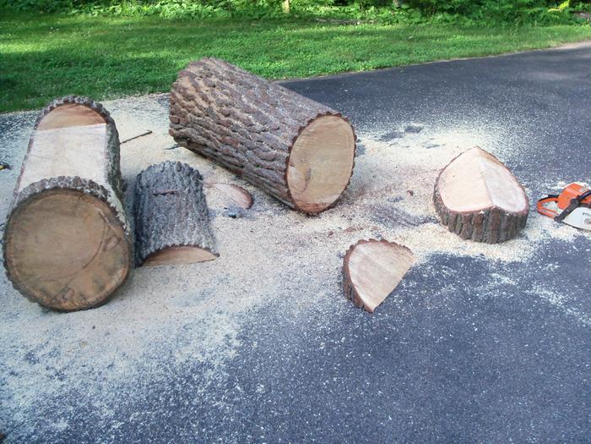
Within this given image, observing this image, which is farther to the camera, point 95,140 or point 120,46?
point 120,46

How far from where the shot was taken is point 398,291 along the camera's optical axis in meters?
3.59

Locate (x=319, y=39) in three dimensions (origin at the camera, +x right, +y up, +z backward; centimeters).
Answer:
(42, 321, -981)

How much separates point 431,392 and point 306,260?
1360mm

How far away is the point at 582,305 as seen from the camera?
348 cm

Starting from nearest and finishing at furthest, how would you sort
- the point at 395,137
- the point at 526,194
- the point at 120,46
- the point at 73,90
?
the point at 526,194, the point at 395,137, the point at 73,90, the point at 120,46

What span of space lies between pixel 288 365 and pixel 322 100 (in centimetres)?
460

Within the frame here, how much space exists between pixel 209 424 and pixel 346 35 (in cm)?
874

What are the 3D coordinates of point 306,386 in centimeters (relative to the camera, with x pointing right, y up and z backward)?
(6, -85, -290)

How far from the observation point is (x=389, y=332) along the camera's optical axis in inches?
128

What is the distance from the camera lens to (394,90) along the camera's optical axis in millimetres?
7371

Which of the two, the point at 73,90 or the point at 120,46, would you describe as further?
the point at 120,46

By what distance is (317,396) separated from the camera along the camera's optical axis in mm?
2846

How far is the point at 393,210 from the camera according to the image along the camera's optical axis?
4.53 m

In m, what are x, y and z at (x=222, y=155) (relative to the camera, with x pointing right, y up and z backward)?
(-0.64, 0.58, -4.86)

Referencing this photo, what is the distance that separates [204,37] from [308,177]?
6.47m

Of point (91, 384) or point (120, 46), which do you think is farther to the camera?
point (120, 46)

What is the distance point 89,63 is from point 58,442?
6.94 meters

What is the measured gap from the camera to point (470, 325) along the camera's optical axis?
3.31 meters

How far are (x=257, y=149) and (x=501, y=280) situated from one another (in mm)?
2029

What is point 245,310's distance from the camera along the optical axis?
344 centimetres

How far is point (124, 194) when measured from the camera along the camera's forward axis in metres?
4.79

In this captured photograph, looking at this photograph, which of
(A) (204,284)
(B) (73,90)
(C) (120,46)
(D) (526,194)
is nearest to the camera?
(A) (204,284)
